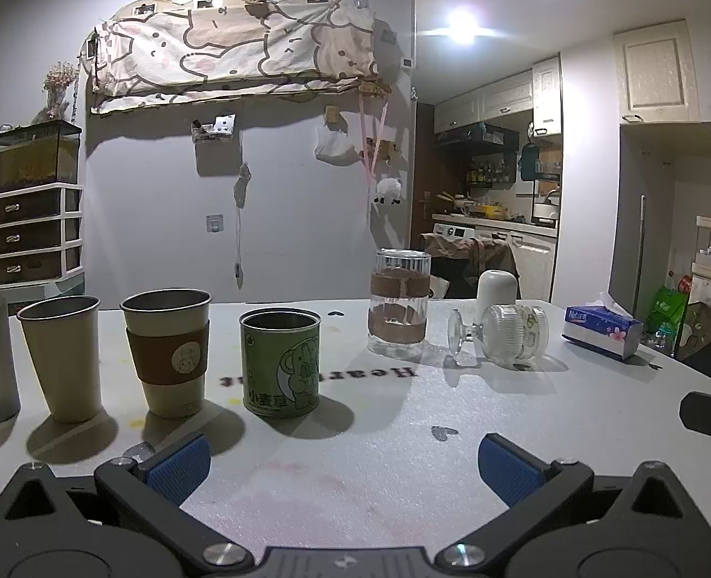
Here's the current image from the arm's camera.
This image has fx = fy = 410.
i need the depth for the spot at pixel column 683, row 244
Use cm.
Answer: 164.9 centimetres
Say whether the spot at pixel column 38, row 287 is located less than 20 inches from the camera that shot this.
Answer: no
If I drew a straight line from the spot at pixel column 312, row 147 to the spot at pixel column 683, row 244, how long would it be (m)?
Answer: 1.925 metres
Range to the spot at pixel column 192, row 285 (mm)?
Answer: 1263 millimetres
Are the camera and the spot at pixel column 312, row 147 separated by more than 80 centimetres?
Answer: yes
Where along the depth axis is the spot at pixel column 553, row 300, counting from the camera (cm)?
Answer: 206.5 centimetres
